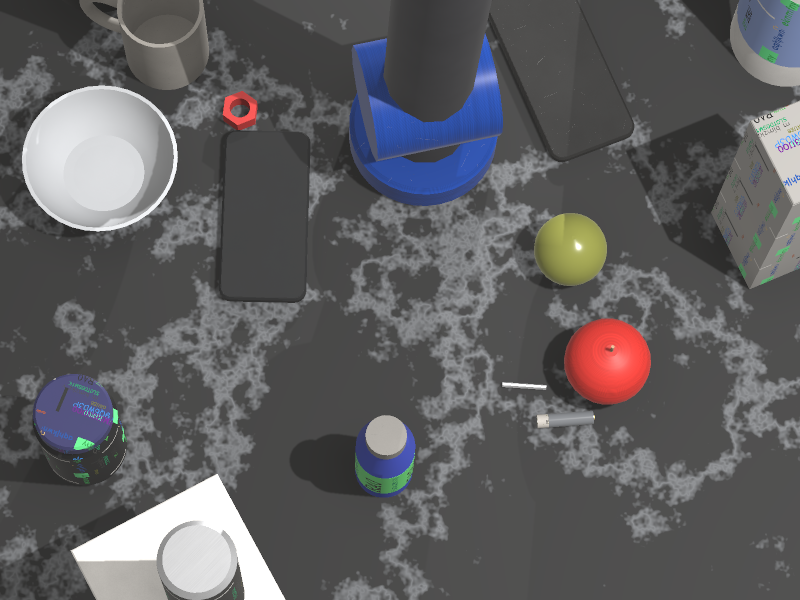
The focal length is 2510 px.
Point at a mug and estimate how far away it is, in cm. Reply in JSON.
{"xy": [159, 38], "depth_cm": 202.2}
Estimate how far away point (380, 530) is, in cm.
191.1
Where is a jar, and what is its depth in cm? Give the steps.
Pixel: (79, 429)
Opposite edges: (40, 445), (118, 413)
Size in pixels = sqrt((118 - 40)^2 + (445 - 413)^2) = 84 px
Physical size: about 6.1 cm
Distance = focal length * physical size / size in pixels = 2510 * 6.1 / 84 = 182.3 cm
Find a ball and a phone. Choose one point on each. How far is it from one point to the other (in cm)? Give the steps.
Ball: at (570, 249), depth: about 192.3 cm
Phone: at (265, 216), depth: about 197.5 cm
Gap across the image: about 23.8 cm
Depth gap = 197.5 - 192.3 = 5.2 cm
Distance = sqrt(gap across the image^2 + depth gap^2) = sqrt(23.8^2 + 5.2^2) = 24.4 cm
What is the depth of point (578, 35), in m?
2.026
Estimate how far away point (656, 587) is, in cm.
190.3
